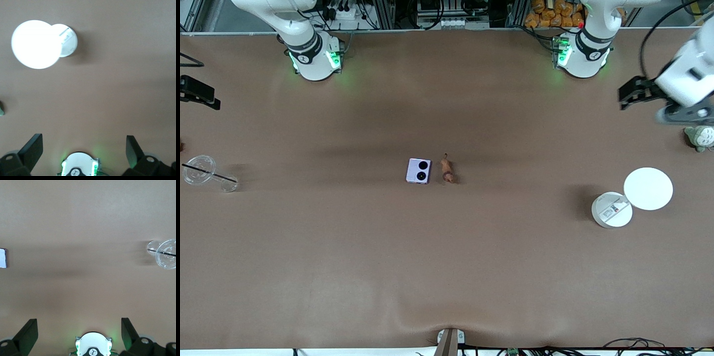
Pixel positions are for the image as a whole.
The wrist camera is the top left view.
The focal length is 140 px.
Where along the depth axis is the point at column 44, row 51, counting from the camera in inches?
about 14.0 inches
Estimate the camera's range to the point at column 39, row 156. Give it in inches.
about 5.6 inches
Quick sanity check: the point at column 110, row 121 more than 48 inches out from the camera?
no
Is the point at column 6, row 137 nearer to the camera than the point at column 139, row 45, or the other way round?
the point at column 139, row 45
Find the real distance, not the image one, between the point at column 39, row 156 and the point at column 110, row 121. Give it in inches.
about 20.9 inches
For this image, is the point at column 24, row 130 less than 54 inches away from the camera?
yes
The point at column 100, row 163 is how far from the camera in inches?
about 28.5 inches
